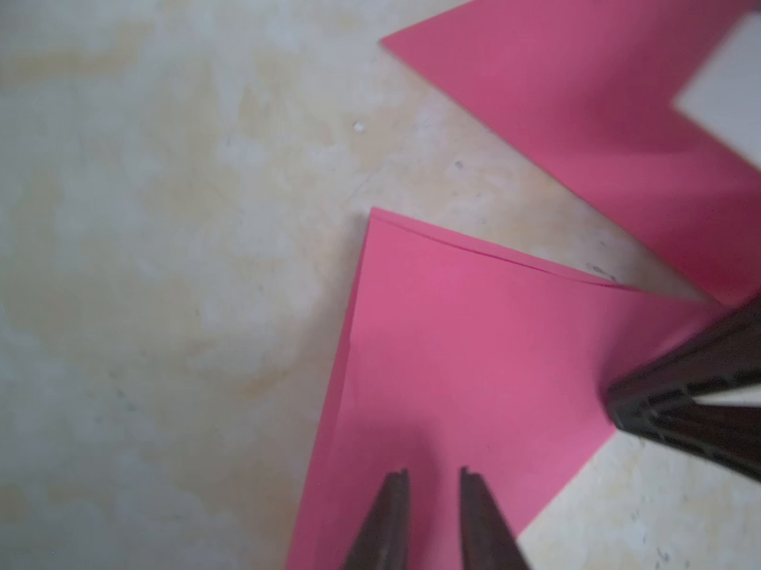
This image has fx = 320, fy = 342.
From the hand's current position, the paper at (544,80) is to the right.
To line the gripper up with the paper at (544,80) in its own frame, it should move 1.9 in right and 4.0 in up.
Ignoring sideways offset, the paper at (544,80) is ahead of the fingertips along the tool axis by 3.4 in.
